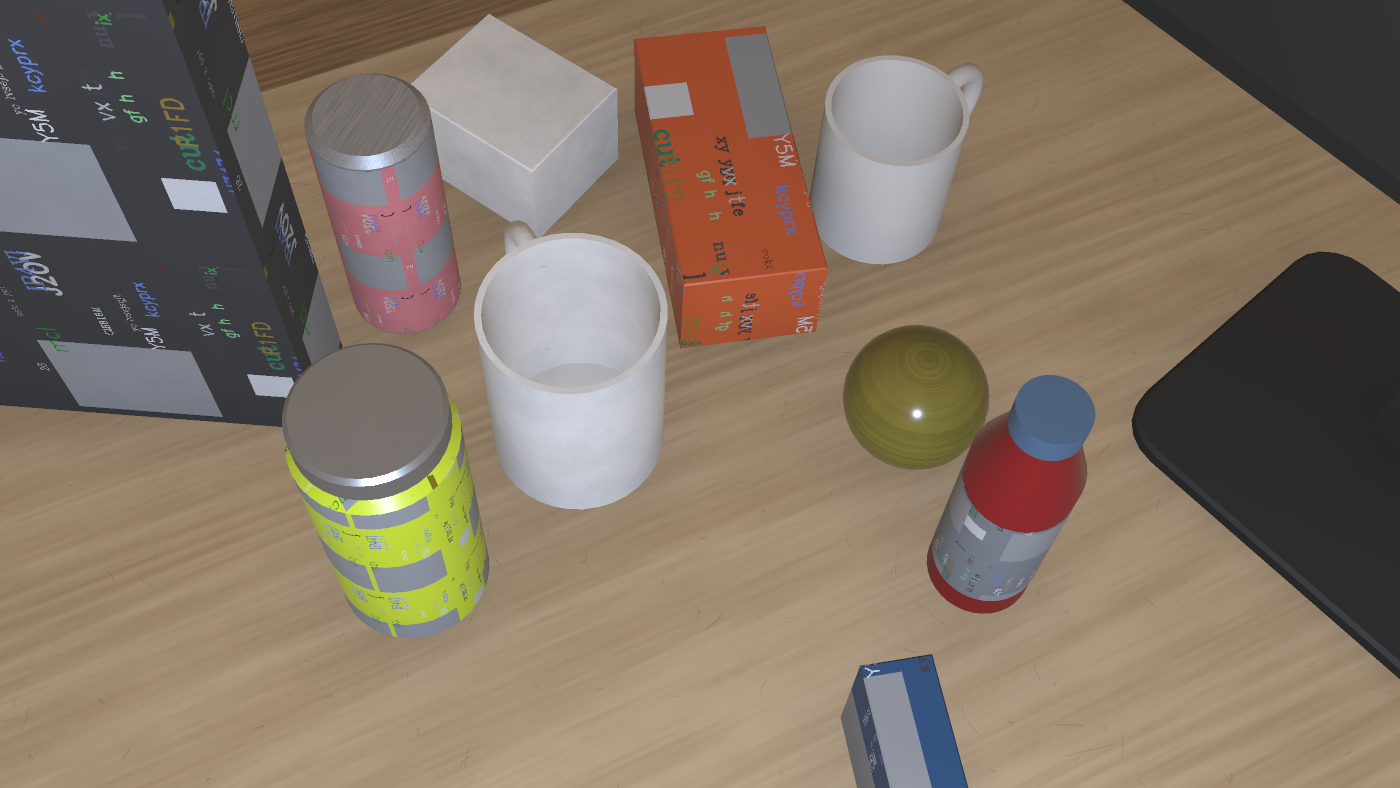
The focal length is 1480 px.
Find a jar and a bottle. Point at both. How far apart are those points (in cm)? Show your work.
Jar: pixel (388, 487), depth ≈ 52.6 cm
Bottle: pixel (1012, 496), depth ≈ 57.3 cm
Gap across the image ≈ 23.2 cm
Depth gap = 57.3 − 52.6 = 4.7 cm
Distance = √(gap across the image² + depth gap²) = √(23.2² + 4.7²) = 23.7 cm
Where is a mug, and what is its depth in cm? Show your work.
Position in the image: (573, 340)
Edge pixels: (564, 507), (573, 233)
Apparent size = √((573 − 564)² + (507 − 233)²) = 274 px
Physical size ≈ 12.7 cm
Depth = focal length × physical size ÷ apparent size = 1480 × 12.7 ÷ 274 = 68.6 cm
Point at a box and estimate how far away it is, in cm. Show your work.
Position in the image: (727, 188)
Edge pixels: (700, 32), (759, 338)
Apparent size = √((759 − 700)² + (338 − 32)²) = 312 px
Physical size ≈ 16.3 cm
Depth = focal length × physical size ÷ apparent size = 1480 × 16.3 ÷ 312 = 77.3 cm
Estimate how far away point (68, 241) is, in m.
0.58
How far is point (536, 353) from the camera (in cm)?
69.8
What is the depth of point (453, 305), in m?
0.73
